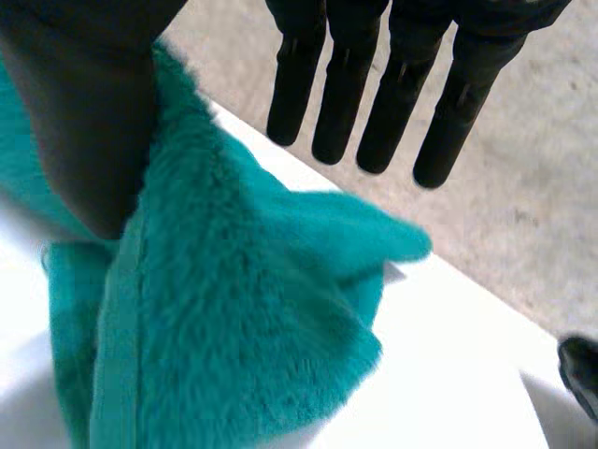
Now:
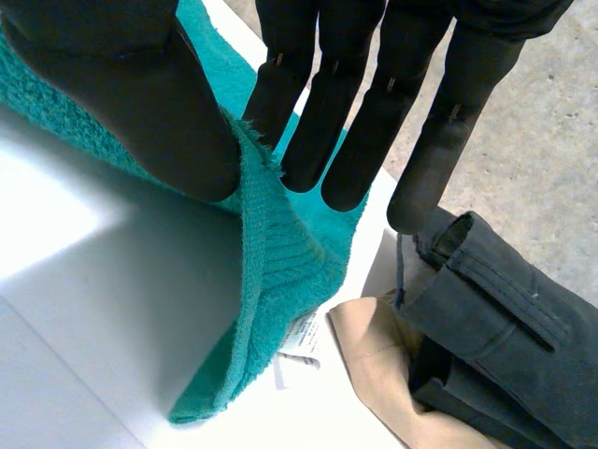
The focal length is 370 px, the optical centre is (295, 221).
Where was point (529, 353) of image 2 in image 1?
out of view
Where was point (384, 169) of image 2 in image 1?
[460, 272]
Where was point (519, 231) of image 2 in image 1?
out of view
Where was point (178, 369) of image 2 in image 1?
out of view
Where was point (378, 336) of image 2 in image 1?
out of view
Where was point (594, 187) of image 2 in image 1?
out of view
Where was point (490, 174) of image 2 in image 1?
[595, 260]
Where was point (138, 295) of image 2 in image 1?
out of view
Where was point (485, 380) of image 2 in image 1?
out of view
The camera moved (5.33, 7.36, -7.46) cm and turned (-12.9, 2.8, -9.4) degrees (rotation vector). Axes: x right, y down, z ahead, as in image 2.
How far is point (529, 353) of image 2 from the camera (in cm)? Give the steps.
In image 1: out of view, so can't triangulate
Depth ≈ 15.5 cm
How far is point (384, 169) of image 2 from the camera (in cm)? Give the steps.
In image 1: (460, 272)
Lens distortion: small
Without the rotation = (460, 272) rotated by (12.9, -2.8, 9.4) degrees = (433, 212)
Disparity in x = 433 - 384 = 49 px
Pixels from centre = 433 - 295 = 138 px
Depth = (focal length × move right - pixels from centre × move ahead) / disparity = (370 × 5.33 - 138 × (-7.46)) / 49 = (1972.1 - (-1029.48)) / 49 = 3001.58 / 49 = 61.3 cm
